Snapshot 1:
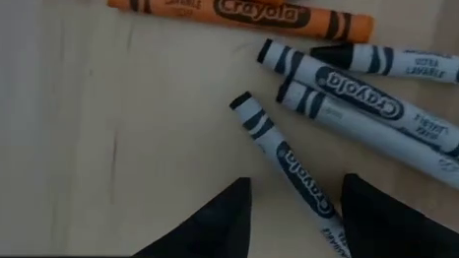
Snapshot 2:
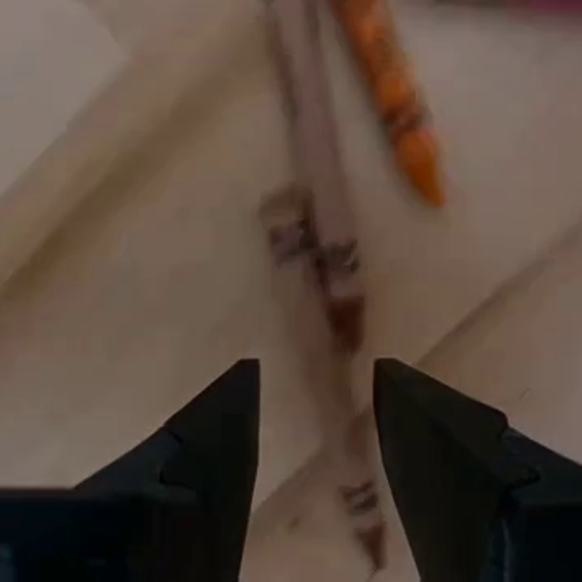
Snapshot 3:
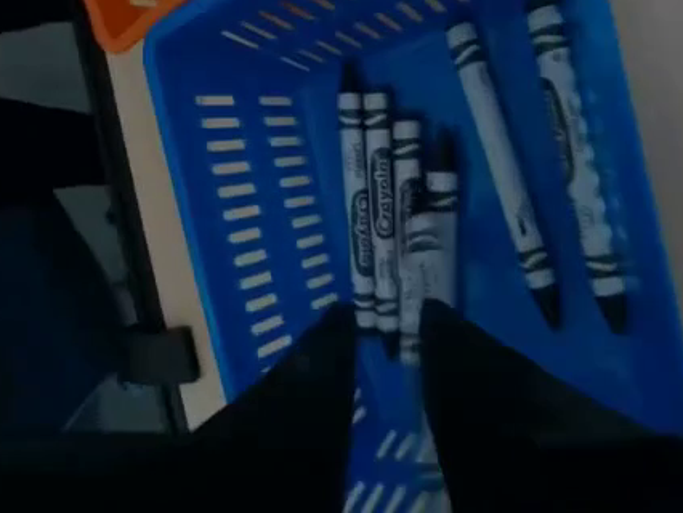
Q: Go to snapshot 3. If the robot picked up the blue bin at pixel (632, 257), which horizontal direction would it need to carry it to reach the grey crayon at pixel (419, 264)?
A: left
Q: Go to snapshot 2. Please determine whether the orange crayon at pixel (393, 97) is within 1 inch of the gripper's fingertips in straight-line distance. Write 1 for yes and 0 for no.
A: 0
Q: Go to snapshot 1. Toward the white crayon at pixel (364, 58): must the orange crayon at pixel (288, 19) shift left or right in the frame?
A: right
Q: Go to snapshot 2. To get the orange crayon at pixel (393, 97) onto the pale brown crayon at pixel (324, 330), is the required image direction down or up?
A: down
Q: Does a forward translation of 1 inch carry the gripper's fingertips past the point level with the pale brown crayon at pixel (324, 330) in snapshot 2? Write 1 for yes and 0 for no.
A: 1
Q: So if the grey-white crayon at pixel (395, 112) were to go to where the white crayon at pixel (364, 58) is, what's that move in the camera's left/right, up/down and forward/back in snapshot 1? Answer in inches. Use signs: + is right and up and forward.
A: [-0.4, 0.6, -0.1]
